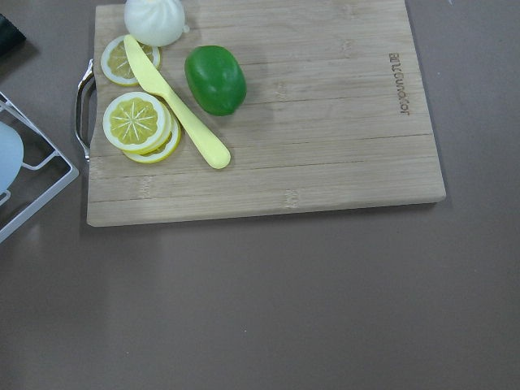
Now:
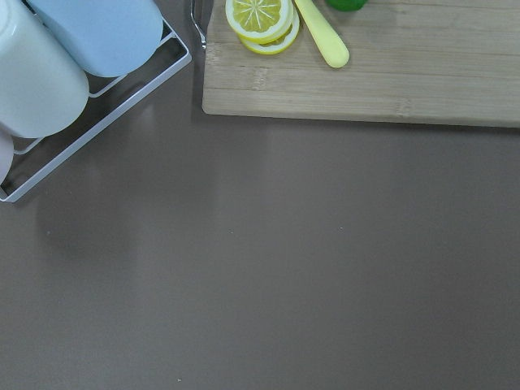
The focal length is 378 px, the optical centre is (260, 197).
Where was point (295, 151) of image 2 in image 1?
[189, 255]
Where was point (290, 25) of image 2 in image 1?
[169, 134]
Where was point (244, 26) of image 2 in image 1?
[122, 139]
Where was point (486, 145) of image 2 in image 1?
[379, 226]
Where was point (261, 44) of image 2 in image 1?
[142, 154]
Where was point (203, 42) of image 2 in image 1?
[87, 157]
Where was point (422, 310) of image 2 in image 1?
out of view
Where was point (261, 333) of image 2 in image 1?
out of view
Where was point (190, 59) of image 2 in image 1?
[77, 174]
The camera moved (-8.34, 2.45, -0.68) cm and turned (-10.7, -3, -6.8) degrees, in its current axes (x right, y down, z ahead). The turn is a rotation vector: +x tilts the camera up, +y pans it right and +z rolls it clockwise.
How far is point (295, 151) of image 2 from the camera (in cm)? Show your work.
In image 1: (189, 255)
Lens distortion: small
Without the rotation = (189, 255) rotated by (10.7, 3, 6.8) degrees = (208, 176)
Shift in x = 208 - 295 = -87 px
Pixels from centre = 208 - 260 = -52 px
Depth = (focal length * move right - pixels from centre * move ahead) / shift = (378 * (-8.34) - (-52) * (-0.68)) / (-87) = (-3152.52 - 35.36) / (-87) = -3187.88 / (-87) = 36.6 cm
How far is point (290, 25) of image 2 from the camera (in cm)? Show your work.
In image 1: (169, 134)
Lens distortion: small
Without the rotation = (169, 134) rotated by (10.7, 3, 6.8) degrees = (198, 50)
Shift in x = 198 - 290 = -92 px
Pixels from centre = 198 - 260 = -62 px
Depth = (focal length * move right - pixels from centre * move ahead) / shift = (378 * (-8.34) - (-62) * (-0.68)) / (-92) = (-3152.52 - 42.16) / (-92) = -3194.68 / (-92) = 34.7 cm
